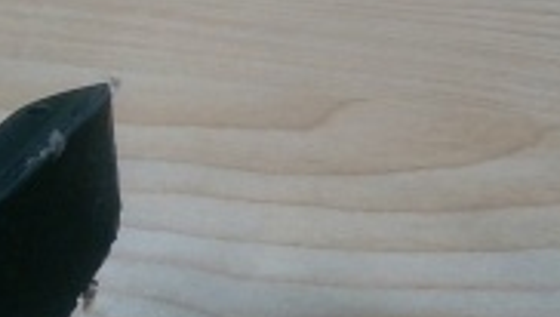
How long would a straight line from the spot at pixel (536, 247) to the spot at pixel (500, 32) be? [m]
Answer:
0.075
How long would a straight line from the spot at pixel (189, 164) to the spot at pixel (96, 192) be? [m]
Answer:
0.074
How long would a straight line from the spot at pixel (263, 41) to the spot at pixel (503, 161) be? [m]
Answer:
0.077
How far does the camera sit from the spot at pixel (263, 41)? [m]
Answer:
0.195
